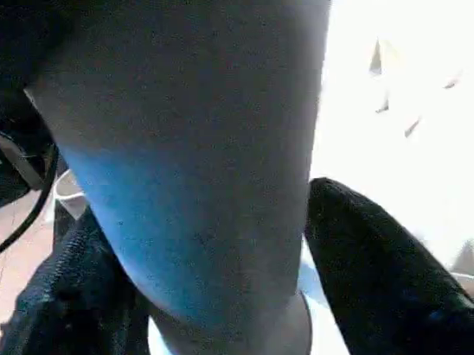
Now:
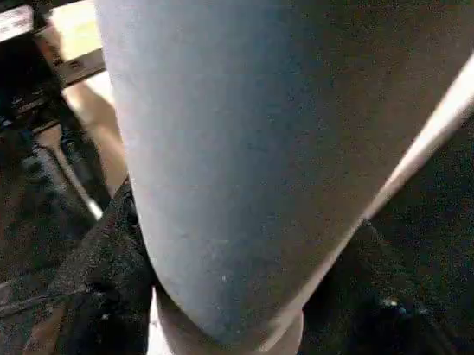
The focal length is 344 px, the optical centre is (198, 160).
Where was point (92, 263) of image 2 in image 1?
on the gripper
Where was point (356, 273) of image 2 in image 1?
on the gripper
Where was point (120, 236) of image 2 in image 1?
on the gripper
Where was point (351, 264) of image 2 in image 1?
on the gripper
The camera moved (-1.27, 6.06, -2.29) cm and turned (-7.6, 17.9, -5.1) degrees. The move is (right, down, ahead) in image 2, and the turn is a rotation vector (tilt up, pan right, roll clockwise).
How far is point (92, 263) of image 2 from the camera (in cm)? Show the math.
Match in image 1: it moves with the camera, so can't triangulate
Depth ≈ 7.0 cm
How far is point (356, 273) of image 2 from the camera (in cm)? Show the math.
Match in image 1: it moves with the camera, so can't triangulate
Depth ≈ 7.4 cm
